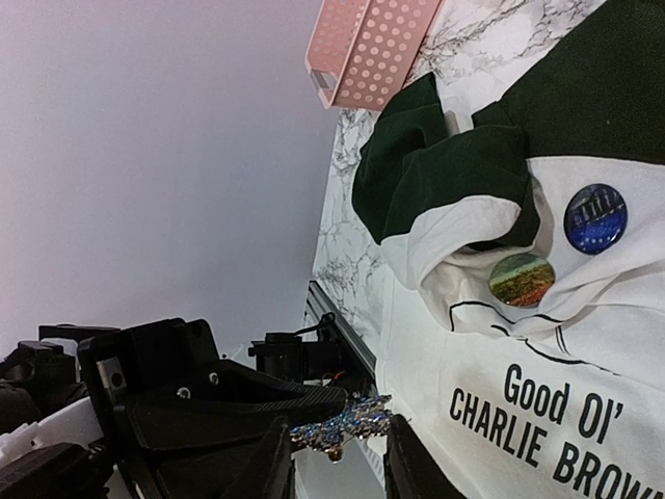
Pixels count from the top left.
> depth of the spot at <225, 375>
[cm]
Its depth is about 15.0 cm.
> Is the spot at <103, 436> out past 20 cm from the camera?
no
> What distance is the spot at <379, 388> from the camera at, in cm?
I'd say 39.6 cm.
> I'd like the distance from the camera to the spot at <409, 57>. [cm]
Somewhere near 36.7 cm.
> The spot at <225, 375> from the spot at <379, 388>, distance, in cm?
My estimate is 28.8 cm.
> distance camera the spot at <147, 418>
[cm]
Maybe 10.8 cm.
